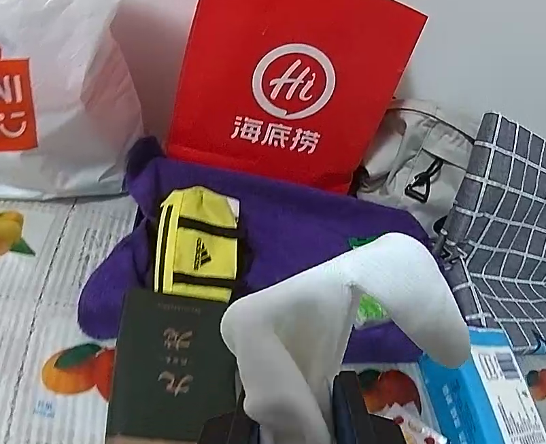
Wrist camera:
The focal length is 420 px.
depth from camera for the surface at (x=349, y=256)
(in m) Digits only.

0.115

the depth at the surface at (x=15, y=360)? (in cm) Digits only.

26.3

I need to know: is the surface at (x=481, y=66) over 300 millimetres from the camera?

Yes

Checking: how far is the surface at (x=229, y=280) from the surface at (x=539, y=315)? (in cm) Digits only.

43.2

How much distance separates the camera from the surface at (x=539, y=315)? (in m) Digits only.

0.484

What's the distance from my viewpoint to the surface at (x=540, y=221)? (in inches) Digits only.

20.7

